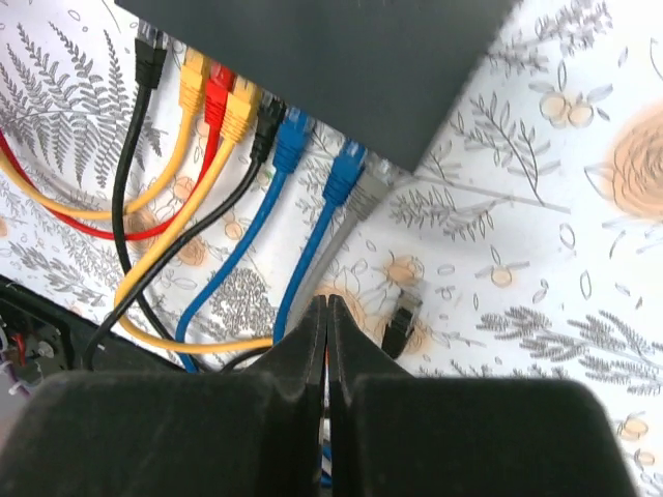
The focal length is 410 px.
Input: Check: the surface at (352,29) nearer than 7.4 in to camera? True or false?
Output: true
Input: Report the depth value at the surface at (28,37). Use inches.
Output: 9.7
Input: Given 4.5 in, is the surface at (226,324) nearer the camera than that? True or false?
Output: false
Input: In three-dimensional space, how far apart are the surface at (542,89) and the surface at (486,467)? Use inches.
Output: 6.4
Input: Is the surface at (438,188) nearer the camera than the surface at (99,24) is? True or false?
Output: true
